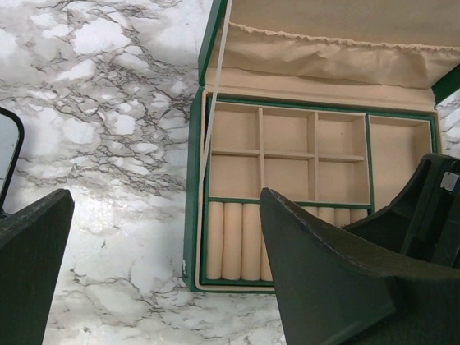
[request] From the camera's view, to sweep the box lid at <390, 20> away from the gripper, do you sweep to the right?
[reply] yes
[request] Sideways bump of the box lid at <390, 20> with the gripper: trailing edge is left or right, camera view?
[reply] left
